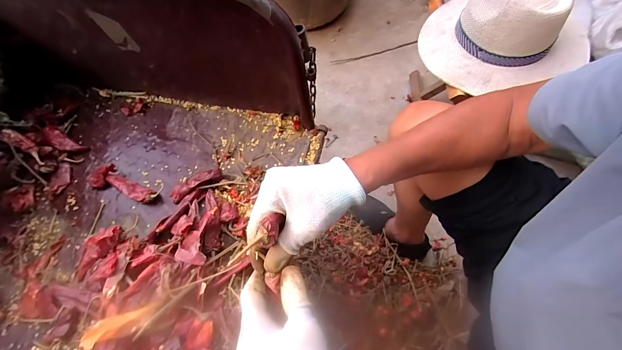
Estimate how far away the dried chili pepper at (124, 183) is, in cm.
43.8
